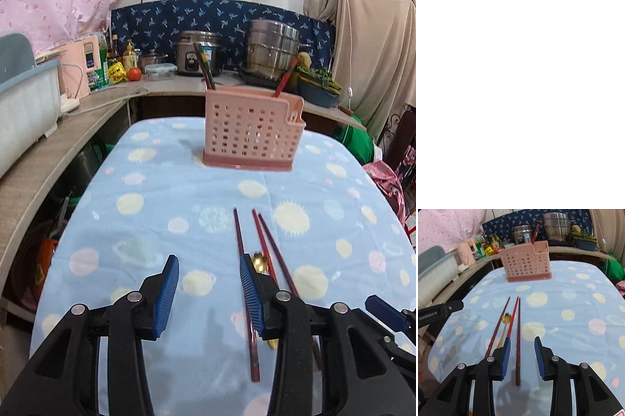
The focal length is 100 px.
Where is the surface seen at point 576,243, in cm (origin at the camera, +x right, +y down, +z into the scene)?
(49.8, -63.6, 62.9)

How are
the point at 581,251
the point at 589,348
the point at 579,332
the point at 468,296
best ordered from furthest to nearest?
the point at 581,251 → the point at 468,296 → the point at 579,332 → the point at 589,348

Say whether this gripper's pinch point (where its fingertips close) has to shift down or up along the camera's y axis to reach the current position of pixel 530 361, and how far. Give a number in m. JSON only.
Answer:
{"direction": "down", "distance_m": 0.050}

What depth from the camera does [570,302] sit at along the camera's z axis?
24.6cm

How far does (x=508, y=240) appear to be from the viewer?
3.263 feet

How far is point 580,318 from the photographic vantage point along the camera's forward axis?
0.663 ft

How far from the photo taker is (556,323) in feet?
0.697

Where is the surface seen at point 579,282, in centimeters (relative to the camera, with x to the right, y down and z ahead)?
(21.0, -11.2, 30.4)

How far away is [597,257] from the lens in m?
0.590

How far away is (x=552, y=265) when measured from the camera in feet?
1.522

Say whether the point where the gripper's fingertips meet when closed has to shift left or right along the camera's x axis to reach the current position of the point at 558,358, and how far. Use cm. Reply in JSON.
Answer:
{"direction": "right", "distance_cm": 2.9}

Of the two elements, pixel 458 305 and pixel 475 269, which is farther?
pixel 475 269

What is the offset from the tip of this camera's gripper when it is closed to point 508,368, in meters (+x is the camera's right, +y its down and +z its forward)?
(-0.027, 0.064, 0.038)

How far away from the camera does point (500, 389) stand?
0.136 m

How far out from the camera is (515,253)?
309 mm

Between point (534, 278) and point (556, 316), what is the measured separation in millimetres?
206

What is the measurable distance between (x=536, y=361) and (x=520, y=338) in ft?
0.204

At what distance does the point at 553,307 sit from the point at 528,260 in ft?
0.644

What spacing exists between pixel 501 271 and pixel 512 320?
0.416 meters

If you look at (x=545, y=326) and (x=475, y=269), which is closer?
(x=545, y=326)

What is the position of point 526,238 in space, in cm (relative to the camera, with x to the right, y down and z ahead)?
(4.8, -76.9, 80.8)

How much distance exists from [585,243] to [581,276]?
1.855 ft

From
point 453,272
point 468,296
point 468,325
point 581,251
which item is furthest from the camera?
point 581,251

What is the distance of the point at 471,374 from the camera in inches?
2.37

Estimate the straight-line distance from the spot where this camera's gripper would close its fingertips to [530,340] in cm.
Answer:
7.5

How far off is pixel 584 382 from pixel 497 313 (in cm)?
26.6
